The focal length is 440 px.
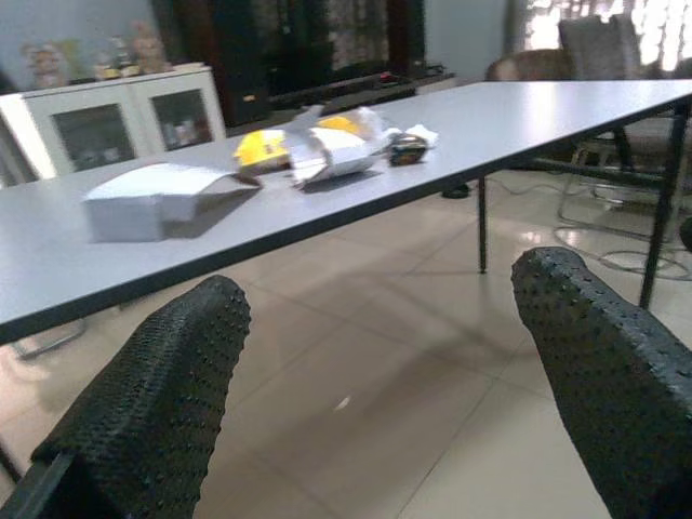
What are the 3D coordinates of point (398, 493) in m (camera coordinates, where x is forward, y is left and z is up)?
(0.896, -0.099, -0.474)

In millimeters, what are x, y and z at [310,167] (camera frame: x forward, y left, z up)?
(590, 52, 126)

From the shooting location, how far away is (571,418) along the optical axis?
7.9cm

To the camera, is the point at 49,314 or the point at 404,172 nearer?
the point at 49,314

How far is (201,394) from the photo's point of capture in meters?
0.076

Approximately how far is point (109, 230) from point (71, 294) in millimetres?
122

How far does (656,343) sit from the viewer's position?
66 mm

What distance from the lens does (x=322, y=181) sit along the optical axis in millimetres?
614

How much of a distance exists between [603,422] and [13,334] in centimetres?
46.6

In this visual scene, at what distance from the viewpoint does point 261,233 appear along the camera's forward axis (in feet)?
1.579

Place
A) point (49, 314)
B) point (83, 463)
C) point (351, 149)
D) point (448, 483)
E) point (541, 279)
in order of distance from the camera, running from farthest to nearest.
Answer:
point (448, 483) > point (351, 149) > point (49, 314) > point (541, 279) > point (83, 463)

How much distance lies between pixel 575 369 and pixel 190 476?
0.224 ft

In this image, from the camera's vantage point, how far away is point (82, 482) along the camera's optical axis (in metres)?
0.067

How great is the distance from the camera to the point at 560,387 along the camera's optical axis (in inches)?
3.32

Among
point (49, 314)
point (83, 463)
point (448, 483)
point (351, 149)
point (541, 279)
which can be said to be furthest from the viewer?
point (448, 483)

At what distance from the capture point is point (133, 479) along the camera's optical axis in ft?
0.221

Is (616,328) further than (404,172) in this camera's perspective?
No

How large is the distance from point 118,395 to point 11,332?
0.417 m

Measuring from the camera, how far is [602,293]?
8.1 cm

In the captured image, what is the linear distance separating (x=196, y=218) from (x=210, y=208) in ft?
0.113

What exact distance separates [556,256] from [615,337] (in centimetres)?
3.2

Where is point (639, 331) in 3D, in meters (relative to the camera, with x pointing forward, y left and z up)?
(0.068, -0.045, -0.011)
